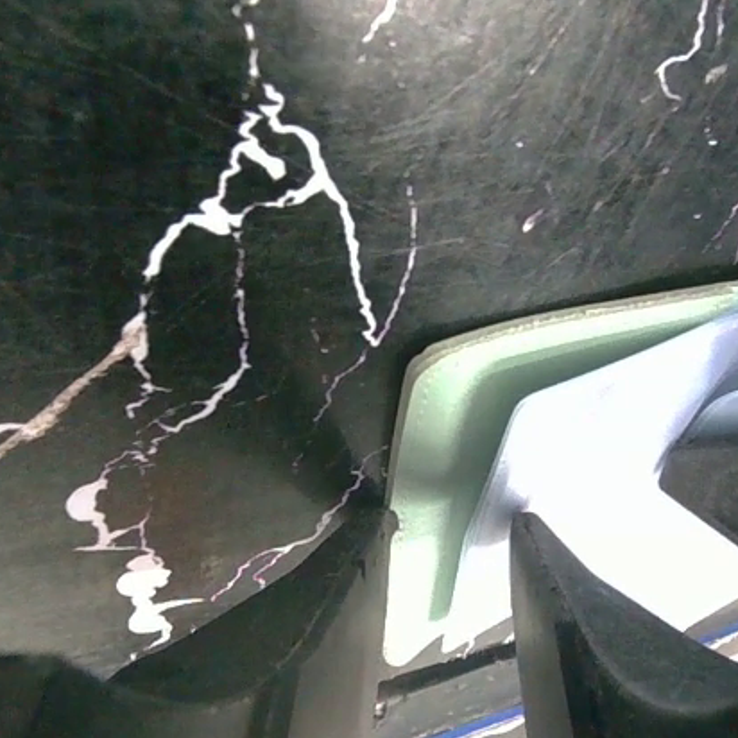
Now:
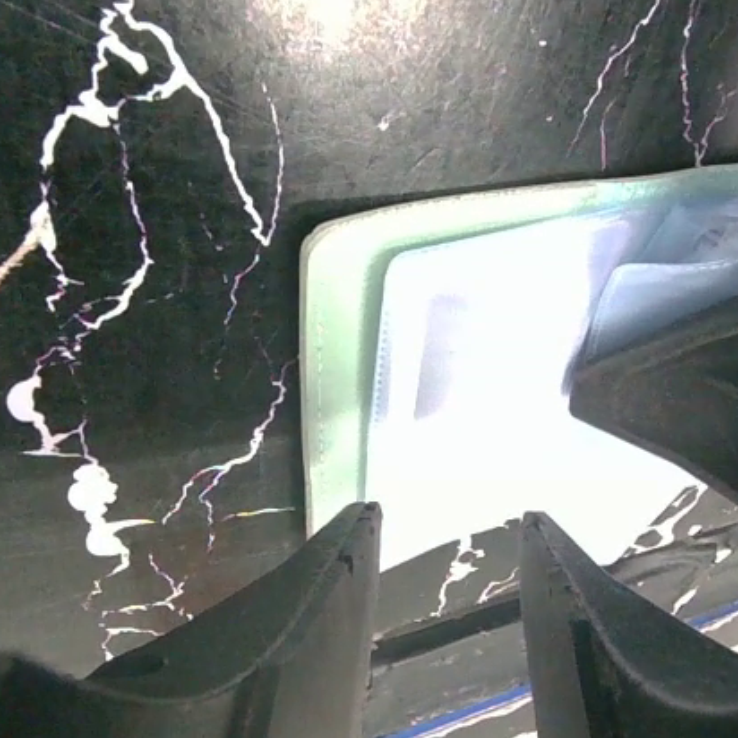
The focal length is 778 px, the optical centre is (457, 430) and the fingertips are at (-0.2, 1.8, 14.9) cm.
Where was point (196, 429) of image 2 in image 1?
[262, 517]
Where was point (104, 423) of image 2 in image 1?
[168, 518]
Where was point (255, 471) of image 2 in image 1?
[316, 551]
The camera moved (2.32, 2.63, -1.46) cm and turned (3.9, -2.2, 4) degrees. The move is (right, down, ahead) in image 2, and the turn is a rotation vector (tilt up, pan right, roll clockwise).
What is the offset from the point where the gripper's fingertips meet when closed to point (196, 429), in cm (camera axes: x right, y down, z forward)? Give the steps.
Same point in image 1: (262, 517)
Lens distortion: small
With the camera's turn undone = (262, 517) rotated by (-3.9, 2.2, -4) degrees = (300, 583)
Disparity in y = 583 − 429 = 154 px
Pixels from centre = 583 − 430 = 153 px
Depth = (focal length × move down − pixels from centre × move ahead) / disparity = (778 × 2.63 − 153 × (-1.46)) / 154 = (2046.14 − (-223.38)) / 154 = 2269.52 / 154 = 14.7 cm
Right of the camera = (x − centre x) × depth / focal length = (196 − 457) × 14.7 / 778 = -4.9 cm
Down from the camera = (y − centre y) × depth / focal length = (429 − 430) × 14.7 / 778 = 0.0 cm
From the fingertips = (right, down, depth) − fingertips = (-4.9, 0.0, 14.7) − (-0.2, 1.8, 14.9) = (-4.7, -1.8, -0.2) cm
Between the fingers? maybe
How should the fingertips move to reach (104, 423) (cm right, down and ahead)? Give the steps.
Same point in image 1: (168, 518)
Lens distortion: small
With the camera's turn undone = (168, 518) rotated by (-3.9, 2.2, -4) degrees = (207, 590)
Disparity in y = 590 − 423 = 167 px
Pixels from centre = 590 − 430 = 160 px
Depth = (focal length × move down − pixels from centre × move ahead) / disparity = (778 × 2.63 − 160 × (-1.46)) / 167 = (2046.14 − (-233.6)) / 167 = 2279.74 / 167 = 13.7 cm
Right of the camera = (x − centre x) × depth / focal length = (104 − 457) × 13.7 / 778 = -6.2 cm
Down from the camera = (y − centre y) × depth / focal length = (423 − 430) × 13.7 / 778 = -0.1 cm
From the fingertips = (right, down, depth) − fingertips = (-6.2, -0.1, 13.7) − (-0.2, 1.8, 14.9) = (-6.0, -1.9, -1.2) cm
Between the fingers? no
